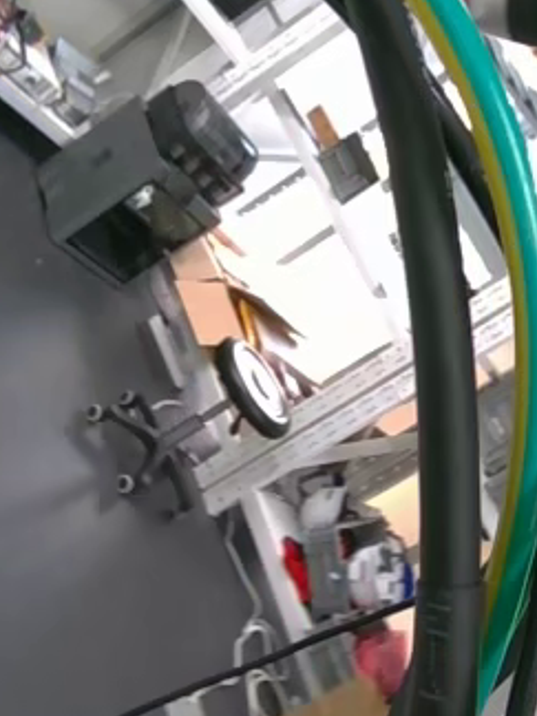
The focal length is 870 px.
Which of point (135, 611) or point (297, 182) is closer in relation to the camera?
point (135, 611)

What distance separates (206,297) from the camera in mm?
3582

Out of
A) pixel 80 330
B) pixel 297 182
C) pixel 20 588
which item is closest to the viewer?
pixel 20 588

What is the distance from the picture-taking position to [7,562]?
6.554 feet

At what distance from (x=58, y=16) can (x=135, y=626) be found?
6.887ft

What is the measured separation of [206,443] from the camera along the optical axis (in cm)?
320.9

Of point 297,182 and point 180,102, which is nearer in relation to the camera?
point 180,102

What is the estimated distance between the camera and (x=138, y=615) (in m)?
2.380

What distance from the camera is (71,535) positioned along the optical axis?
7.455 feet

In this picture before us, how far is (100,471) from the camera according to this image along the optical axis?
254.0cm

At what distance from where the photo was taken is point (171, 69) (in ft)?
11.364

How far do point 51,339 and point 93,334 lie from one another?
284 millimetres

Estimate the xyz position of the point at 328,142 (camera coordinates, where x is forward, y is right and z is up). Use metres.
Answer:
(4.165, 0.290, 1.028)

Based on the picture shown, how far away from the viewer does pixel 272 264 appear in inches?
162.65

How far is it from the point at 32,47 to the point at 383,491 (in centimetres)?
193.0

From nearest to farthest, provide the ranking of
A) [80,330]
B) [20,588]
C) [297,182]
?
[20,588] < [80,330] < [297,182]

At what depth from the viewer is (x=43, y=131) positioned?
10.208 ft

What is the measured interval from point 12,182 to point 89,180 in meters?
0.303

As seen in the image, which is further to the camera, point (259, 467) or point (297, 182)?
point (297, 182)

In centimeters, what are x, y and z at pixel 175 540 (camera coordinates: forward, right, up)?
(276.3, -29.0, -57.9)

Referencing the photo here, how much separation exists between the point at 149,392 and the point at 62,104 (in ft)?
3.368

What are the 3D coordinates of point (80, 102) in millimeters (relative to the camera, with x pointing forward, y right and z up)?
(3114, -650, 891)

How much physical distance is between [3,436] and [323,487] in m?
1.327
